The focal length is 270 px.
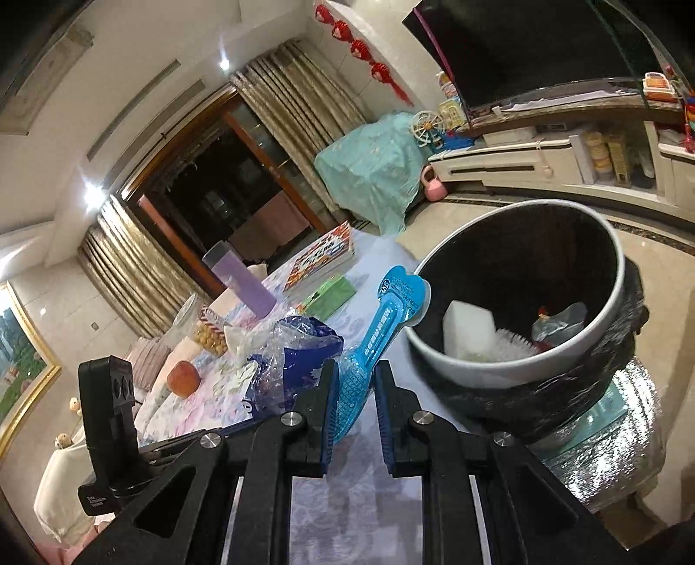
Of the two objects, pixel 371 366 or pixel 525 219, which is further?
pixel 525 219

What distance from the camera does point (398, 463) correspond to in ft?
0.21

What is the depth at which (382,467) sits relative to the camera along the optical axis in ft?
0.49

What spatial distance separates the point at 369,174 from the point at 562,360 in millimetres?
1831

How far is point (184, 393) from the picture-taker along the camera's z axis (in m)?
0.52

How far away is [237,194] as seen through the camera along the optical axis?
3214mm

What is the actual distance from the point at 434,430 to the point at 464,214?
159.4 centimetres

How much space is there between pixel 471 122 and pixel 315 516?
1584mm

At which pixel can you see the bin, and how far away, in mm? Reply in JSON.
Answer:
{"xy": [521, 373], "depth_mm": 114}

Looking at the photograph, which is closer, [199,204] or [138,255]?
[138,255]

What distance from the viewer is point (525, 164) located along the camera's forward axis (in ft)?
3.01

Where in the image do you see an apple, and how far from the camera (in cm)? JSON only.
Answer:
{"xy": [183, 378], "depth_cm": 52.4}

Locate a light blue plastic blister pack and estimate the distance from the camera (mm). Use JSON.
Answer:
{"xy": [382, 321], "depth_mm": 119}

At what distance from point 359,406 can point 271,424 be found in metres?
0.05

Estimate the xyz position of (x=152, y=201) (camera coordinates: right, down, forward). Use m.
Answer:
(-2.299, -1.119, 2.281)

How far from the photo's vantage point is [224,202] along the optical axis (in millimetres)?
3207

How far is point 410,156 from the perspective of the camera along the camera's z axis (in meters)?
1.67

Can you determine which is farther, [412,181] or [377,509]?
[412,181]

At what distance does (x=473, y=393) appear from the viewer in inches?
5.56

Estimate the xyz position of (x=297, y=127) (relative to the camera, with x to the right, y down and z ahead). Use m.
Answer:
(-0.548, -1.701, 2.224)
